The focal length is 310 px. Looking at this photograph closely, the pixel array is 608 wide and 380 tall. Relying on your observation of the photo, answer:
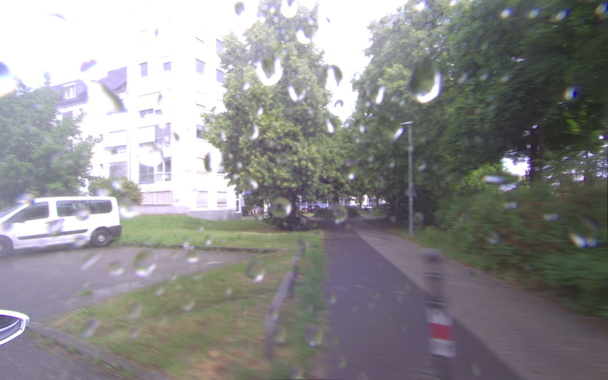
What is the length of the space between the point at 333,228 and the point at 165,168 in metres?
19.1

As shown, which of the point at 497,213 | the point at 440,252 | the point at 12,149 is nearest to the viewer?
the point at 497,213

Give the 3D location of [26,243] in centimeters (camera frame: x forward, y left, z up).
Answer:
(1026, 918, -151)

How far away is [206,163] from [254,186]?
57.7 ft

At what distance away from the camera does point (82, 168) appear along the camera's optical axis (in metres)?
18.9

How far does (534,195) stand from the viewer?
21.1ft

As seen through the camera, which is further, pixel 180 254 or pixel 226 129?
pixel 226 129

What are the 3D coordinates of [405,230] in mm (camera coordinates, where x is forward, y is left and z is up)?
(15477, -5041, -1644)

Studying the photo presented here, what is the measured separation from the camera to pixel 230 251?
9.46 meters

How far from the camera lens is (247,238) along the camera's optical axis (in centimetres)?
1218

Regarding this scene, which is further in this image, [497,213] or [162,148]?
[162,148]

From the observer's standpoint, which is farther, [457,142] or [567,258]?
[457,142]

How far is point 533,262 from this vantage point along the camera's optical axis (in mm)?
5601

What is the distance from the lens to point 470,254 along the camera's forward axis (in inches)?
297

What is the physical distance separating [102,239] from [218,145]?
630 cm

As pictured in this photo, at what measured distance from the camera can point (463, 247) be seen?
8.68 metres

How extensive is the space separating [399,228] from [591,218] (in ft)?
40.7

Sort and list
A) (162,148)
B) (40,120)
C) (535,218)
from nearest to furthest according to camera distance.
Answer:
1. (535,218)
2. (40,120)
3. (162,148)

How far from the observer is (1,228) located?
9733 millimetres

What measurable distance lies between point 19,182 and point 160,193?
11718 mm

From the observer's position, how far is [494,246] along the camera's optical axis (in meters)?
6.26

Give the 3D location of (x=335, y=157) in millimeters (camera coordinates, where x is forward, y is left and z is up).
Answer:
(16006, -1581, 1888)

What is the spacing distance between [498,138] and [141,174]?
98.9 feet
